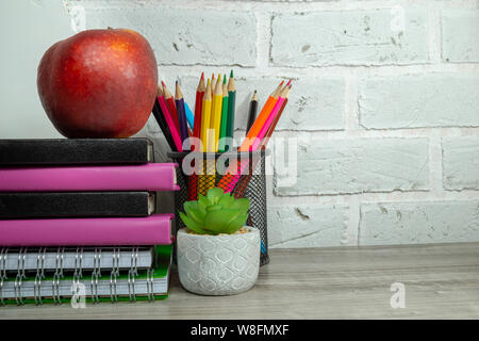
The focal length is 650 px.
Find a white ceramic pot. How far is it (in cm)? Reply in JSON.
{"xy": [218, 262], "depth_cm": 49.4}
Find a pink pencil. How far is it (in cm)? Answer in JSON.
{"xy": [260, 137], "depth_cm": 57.4}
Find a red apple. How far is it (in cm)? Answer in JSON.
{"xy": [99, 83], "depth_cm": 51.2}
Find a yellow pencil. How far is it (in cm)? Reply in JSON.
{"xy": [205, 143], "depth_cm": 56.1}
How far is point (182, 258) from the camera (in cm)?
50.4
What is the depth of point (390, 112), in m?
0.663
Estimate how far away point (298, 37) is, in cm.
65.1
